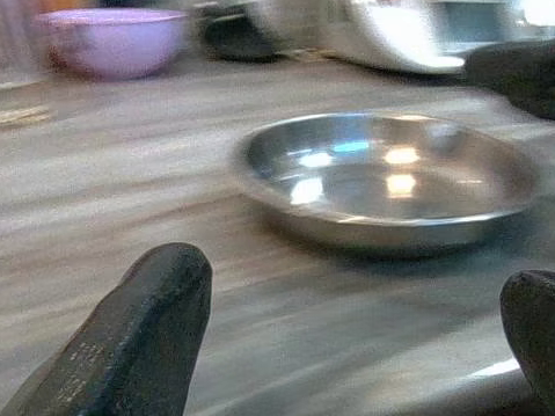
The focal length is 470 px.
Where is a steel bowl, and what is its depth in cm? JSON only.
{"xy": [408, 185], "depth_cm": 26.2}
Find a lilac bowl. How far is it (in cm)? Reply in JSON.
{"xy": [107, 43], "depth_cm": 47.4}
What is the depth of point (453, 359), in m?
0.149
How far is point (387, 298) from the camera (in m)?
0.176
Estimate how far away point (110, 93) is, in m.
0.452
